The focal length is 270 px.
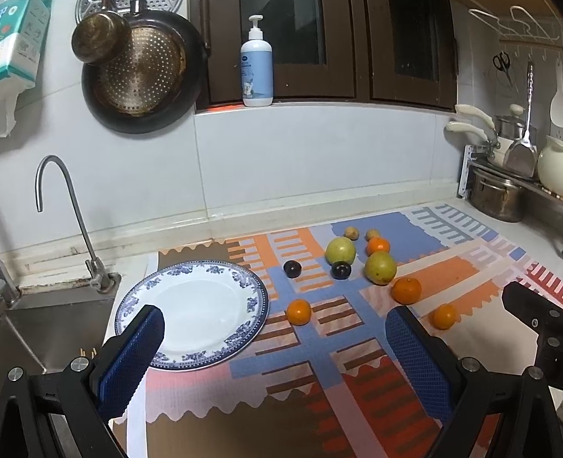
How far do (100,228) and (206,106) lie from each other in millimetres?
325

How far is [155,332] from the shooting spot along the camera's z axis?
9.3cm

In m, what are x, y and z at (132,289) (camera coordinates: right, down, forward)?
(-0.230, 0.093, 0.364)

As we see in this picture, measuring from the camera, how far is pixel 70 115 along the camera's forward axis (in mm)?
341

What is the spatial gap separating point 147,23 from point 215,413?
1.741ft

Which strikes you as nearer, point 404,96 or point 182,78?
point 182,78

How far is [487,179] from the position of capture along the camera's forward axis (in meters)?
0.551

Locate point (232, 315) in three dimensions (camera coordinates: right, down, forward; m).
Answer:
(-0.063, 0.111, 0.331)

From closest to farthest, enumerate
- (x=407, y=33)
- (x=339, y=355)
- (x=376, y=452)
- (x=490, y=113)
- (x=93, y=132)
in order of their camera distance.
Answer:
(x=376, y=452) → (x=339, y=355) → (x=93, y=132) → (x=407, y=33) → (x=490, y=113)

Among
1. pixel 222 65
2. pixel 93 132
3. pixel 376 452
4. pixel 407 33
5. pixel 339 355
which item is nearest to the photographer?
pixel 376 452

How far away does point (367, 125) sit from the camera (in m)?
0.531

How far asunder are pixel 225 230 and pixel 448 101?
0.744 meters

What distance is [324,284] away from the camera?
0.390 m

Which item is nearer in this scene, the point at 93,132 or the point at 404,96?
the point at 93,132

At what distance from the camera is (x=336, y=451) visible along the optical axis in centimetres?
17.2

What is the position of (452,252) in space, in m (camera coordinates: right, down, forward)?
(0.326, 0.043, 0.439)

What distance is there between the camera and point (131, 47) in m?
0.300

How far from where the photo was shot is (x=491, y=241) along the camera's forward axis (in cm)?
46.1

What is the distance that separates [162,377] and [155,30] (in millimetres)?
482

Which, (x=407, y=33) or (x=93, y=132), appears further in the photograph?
(x=407, y=33)

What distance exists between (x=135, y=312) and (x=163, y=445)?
0.200m

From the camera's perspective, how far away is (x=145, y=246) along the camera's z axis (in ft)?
1.585

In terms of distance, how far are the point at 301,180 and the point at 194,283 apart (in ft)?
0.958
